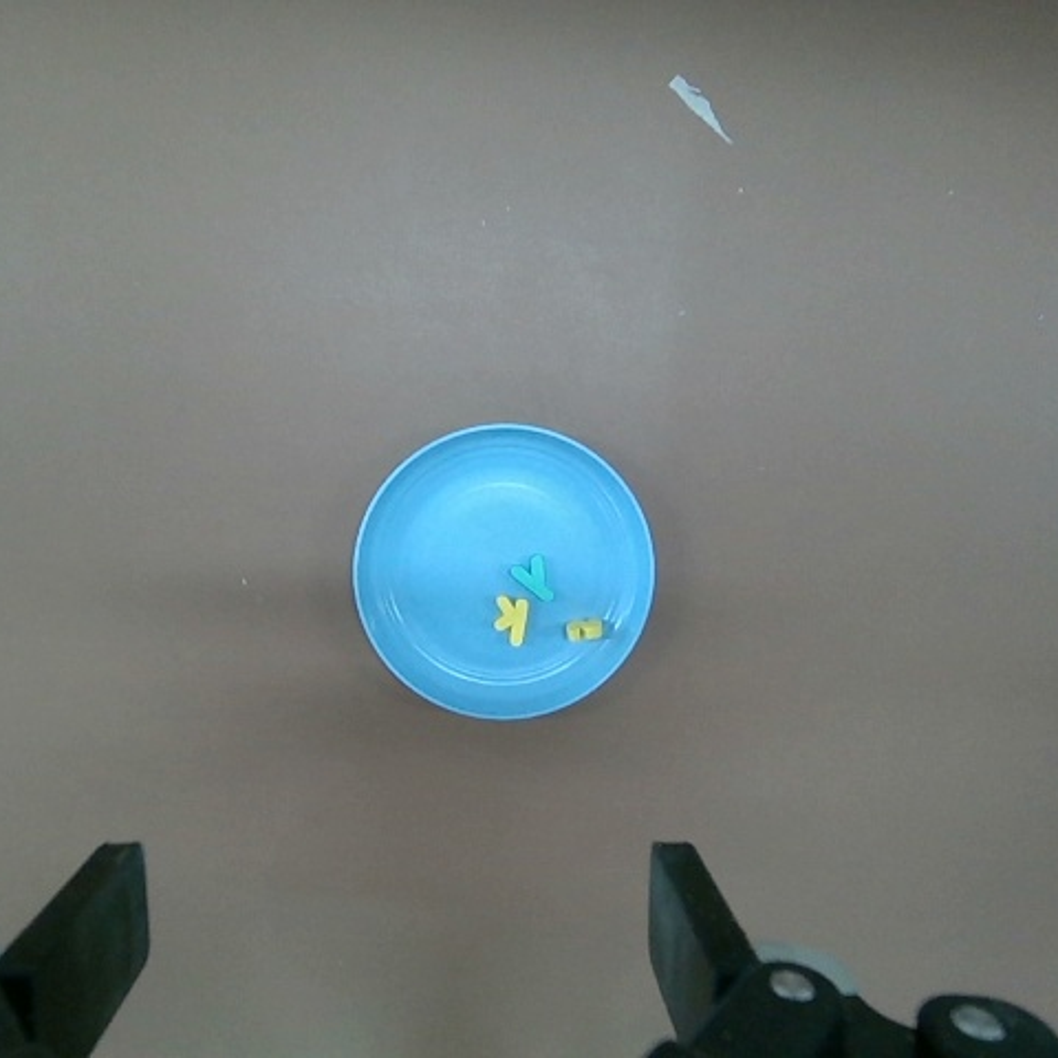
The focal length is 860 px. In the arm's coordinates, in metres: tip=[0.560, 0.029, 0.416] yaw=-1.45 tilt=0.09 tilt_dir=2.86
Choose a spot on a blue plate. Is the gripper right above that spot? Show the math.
Blue plate: at (514, 512)
Spot straight below the gripper: (461, 524)
Offset right in the image ≈ 0.036 m
Offset up in the image ≈ 0.008 m
Image right, in the arm's axes = (cos(yaw), sin(yaw)) = (cos(-1.45), sin(-1.45)) = (0.121, -0.993)
Image up, in the arm's axes = (-sin(yaw), cos(yaw)) = (0.993, 0.121)
Move = offset right · image right + offset up · image up = 0.036 · (0.121, -0.993) + 0.008 · (0.993, 0.121) = (0.012, -0.035) m
Target = tip + move = (0.560, 0.029) + (0.012, -0.035) = (0.572, -0.006) m
Length of the move = √(0.012² + (-0.035)²) = 0.037 m
Lined up (within 0.02 m)? 0.037 ≥ 0.02, so no
